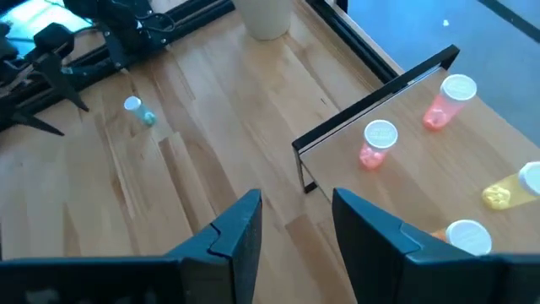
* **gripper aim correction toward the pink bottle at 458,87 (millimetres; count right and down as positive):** (147, -26)
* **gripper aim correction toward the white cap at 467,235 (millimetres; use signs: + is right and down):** (123, 65)
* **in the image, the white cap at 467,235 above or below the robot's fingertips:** below
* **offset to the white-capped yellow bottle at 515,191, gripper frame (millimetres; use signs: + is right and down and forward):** (182, 50, 97)
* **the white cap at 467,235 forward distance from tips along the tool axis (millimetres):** 61
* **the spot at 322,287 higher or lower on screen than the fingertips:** lower
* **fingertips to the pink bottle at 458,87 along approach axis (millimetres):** 143
